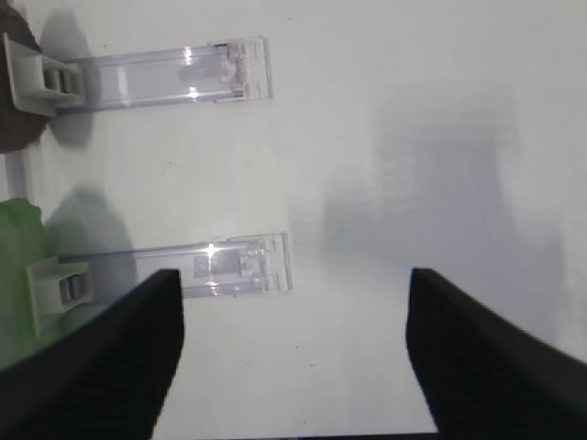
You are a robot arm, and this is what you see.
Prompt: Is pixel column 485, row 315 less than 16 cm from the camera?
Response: yes

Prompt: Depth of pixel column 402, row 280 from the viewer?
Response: 28.7 cm

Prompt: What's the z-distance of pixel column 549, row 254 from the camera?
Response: 28.1 cm

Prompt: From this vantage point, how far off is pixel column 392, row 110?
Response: 28.1 cm

